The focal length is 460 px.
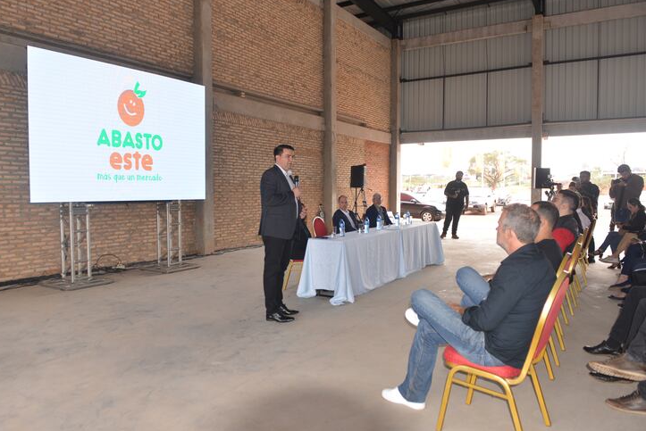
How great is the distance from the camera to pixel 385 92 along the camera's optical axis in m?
15.0

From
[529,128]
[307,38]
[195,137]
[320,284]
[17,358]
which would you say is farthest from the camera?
[529,128]

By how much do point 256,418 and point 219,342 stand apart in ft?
4.33

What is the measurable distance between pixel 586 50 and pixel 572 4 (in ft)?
4.40

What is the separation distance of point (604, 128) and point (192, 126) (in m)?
10.9

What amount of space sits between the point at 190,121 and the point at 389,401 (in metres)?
5.64

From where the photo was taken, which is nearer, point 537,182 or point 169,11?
point 169,11

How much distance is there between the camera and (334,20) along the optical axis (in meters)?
12.0

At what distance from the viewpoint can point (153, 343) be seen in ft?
12.0

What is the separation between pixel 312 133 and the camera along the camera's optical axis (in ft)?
37.8

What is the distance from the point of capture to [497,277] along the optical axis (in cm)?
202

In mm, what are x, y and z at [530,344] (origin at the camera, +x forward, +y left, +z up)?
(2111, -943, -589)

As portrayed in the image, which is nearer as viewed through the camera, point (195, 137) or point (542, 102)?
point (195, 137)

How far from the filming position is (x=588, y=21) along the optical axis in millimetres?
12443

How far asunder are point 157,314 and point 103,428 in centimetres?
222

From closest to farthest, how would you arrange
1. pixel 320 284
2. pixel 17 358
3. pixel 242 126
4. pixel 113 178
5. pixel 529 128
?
pixel 17 358
pixel 320 284
pixel 113 178
pixel 242 126
pixel 529 128

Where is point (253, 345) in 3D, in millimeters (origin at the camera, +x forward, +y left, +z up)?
(3597, 545, -1018)

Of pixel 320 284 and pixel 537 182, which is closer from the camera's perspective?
pixel 320 284

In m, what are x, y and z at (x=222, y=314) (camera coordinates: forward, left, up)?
(4.51, 0.98, -0.97)

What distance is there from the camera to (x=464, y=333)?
2198 mm

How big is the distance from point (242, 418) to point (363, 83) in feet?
40.7

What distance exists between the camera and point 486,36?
1375 cm

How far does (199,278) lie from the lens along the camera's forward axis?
6283 millimetres
